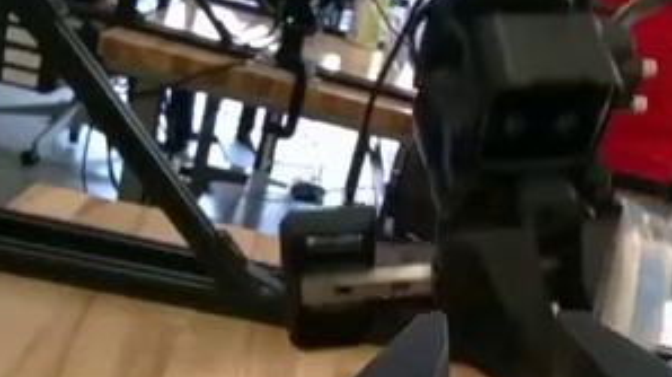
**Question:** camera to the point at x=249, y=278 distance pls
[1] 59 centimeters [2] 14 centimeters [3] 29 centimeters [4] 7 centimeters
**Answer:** 1

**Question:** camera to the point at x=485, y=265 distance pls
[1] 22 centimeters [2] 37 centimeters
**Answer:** 1

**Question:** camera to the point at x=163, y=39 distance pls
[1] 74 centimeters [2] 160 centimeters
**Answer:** 2

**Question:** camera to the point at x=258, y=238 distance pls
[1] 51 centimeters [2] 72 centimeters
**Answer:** 2

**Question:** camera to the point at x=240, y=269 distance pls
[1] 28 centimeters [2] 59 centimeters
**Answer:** 2

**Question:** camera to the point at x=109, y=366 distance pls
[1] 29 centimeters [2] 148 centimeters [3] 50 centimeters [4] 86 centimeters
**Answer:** 3

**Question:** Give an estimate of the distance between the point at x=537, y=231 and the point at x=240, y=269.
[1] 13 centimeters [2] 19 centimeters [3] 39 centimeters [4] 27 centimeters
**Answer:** 3

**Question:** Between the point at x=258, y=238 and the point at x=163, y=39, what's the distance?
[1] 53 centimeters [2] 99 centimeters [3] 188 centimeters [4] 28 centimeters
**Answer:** 2

